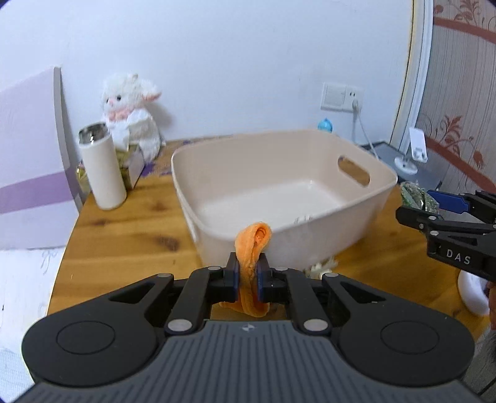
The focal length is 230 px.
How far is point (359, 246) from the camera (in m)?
0.33
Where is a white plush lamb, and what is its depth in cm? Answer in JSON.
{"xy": [130, 123], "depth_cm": 43.8}
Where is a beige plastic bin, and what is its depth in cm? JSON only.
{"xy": [285, 179], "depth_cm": 44.2}
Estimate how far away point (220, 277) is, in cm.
10.6
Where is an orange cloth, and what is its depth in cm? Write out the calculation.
Location: (254, 238)
Edge pixels: (243, 312), (264, 222)
Apparent size = √((264 - 243)² + (312 - 222)²) = 92 px
Physical size ≈ 5.7 cm
Distance = focal length × physical size / apparent size = 230 × 5.7 / 92 = 14.2 cm
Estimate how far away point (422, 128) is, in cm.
70.0
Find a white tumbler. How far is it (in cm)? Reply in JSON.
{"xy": [97, 147], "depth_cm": 30.7}
